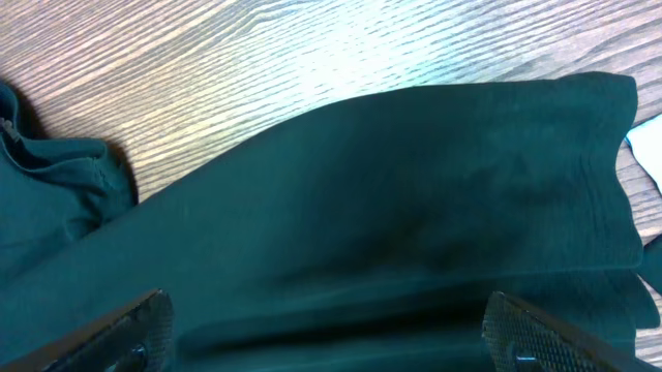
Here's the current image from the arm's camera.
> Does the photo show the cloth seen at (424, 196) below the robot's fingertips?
No.
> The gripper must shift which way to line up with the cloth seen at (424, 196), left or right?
Confirmed: right.
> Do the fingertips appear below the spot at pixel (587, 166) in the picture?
Yes.
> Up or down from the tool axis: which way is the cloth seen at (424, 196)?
The gripper should go down.
